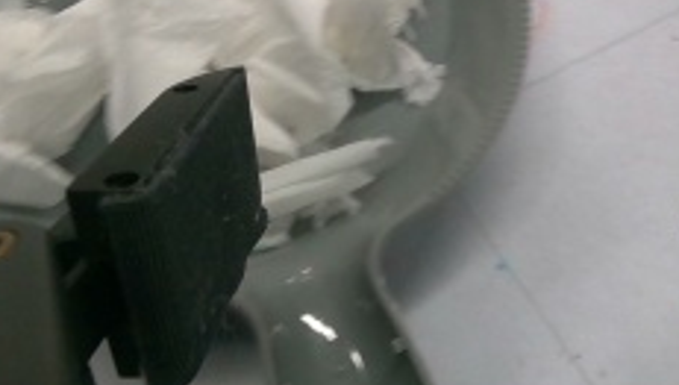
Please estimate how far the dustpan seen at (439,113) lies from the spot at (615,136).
53 mm.
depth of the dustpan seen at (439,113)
174 mm.
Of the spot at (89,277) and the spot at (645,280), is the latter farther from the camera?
Yes.
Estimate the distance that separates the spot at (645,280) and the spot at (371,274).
71 mm.
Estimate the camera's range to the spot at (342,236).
159 mm.
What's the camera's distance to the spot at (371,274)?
152 mm.
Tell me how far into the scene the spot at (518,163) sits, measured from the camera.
173 mm.
